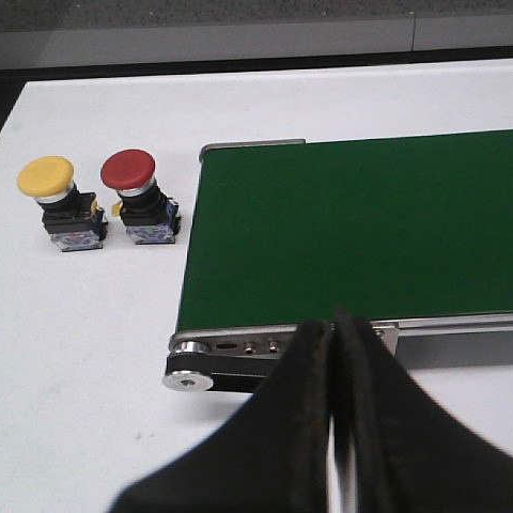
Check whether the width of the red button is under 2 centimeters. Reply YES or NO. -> NO
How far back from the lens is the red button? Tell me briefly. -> The estimated depth of the red button from the camera is 37.5 centimeters.
